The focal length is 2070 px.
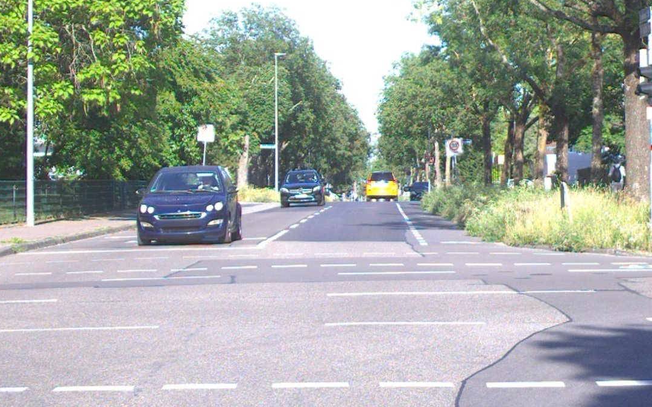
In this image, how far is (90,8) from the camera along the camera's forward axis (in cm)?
5467

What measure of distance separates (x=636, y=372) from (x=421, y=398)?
2063 mm

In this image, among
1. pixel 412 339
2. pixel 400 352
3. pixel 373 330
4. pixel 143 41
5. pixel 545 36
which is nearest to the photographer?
pixel 400 352

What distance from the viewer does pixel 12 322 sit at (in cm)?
1958

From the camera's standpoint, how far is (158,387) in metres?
13.6

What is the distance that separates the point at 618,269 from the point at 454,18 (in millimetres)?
47045

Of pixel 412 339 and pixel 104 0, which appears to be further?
pixel 104 0

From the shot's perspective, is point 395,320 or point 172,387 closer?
point 172,387

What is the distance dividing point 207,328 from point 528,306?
372cm

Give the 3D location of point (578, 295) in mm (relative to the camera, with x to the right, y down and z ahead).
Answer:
(2713, 982, 22113)

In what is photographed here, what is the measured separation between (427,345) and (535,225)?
67.5 ft

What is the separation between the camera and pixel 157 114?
6644 cm

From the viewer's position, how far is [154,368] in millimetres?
14948

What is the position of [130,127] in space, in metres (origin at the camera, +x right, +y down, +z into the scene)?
(-6.34, -2.45, 67.37)

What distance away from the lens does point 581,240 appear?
33.6m

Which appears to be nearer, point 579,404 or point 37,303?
point 579,404

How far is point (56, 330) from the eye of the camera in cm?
1862

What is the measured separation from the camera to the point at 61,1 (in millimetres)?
52489

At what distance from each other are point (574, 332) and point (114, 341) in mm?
3885

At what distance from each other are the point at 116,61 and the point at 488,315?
3497 cm

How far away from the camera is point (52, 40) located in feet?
170

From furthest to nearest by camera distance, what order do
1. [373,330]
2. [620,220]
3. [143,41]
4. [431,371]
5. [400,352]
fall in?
[143,41], [620,220], [373,330], [400,352], [431,371]

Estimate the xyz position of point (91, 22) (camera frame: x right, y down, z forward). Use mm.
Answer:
(-6078, -4670, 53911)
